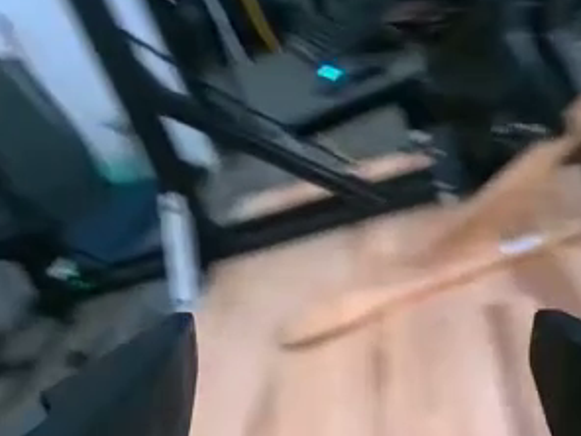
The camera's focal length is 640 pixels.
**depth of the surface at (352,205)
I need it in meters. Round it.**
Approx. 0.77 meters

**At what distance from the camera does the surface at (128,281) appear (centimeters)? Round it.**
Approx. 86 centimeters

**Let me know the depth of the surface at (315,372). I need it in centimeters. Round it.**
Approx. 56 centimeters

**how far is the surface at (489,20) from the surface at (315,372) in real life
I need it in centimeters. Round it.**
Approx. 35 centimeters

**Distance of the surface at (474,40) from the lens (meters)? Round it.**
Approx. 0.32 meters

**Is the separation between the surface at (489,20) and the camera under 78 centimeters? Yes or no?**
Yes

